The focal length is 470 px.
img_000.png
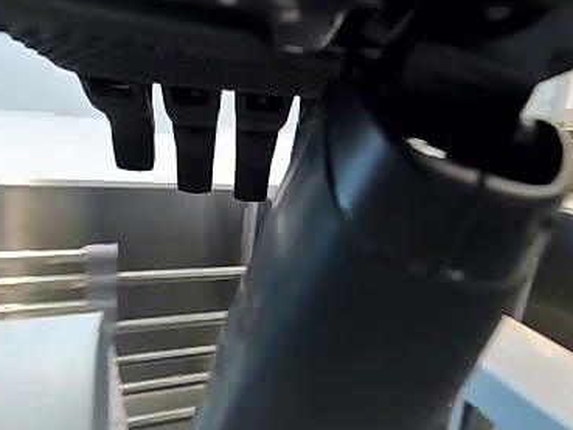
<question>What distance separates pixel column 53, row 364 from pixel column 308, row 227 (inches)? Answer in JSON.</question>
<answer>{"result_in": 2.8}</answer>
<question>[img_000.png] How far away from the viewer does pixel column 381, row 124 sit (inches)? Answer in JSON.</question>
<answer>{"result_in": 2.1}</answer>
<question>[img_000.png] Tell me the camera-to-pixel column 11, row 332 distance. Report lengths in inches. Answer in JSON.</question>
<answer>{"result_in": 4.0}</answer>
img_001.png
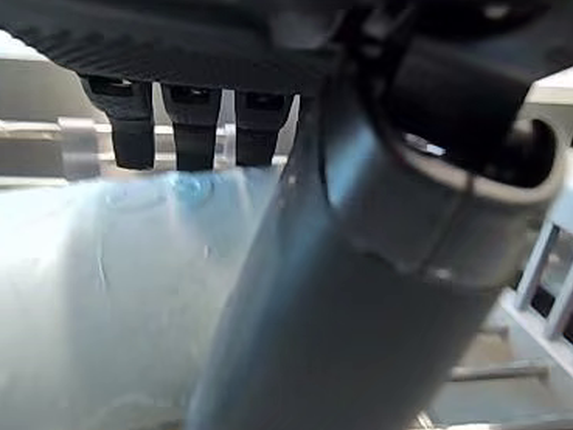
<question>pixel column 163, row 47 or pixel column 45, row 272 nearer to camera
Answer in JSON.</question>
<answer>{"result": "pixel column 163, row 47"}</answer>
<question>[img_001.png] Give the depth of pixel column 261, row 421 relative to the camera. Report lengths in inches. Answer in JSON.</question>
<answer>{"result_in": 3.0}</answer>
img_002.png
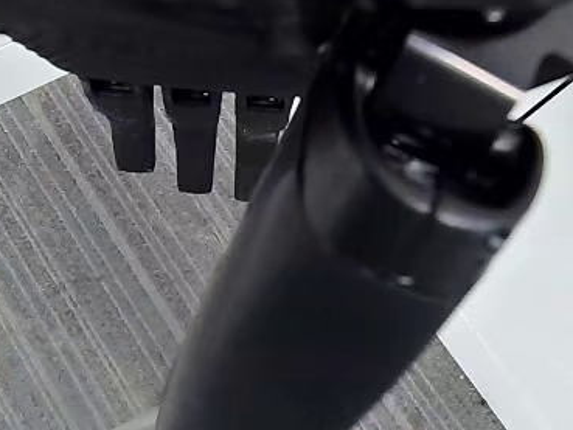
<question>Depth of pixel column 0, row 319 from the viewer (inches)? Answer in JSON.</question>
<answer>{"result_in": 21.1}</answer>
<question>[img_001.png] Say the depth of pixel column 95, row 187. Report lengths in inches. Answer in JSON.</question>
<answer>{"result_in": 4.2}</answer>
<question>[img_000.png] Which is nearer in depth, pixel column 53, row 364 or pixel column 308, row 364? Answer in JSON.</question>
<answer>{"result": "pixel column 308, row 364"}</answer>
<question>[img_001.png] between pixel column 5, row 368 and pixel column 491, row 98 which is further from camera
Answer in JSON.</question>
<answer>{"result": "pixel column 5, row 368"}</answer>
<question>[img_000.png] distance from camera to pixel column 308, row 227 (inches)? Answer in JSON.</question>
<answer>{"result_in": 2.4}</answer>
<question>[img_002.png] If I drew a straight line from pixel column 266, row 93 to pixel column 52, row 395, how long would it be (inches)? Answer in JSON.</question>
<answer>{"result_in": 22.4}</answer>
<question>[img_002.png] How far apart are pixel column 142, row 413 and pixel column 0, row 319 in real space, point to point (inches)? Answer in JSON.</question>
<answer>{"result_in": 7.7}</answer>
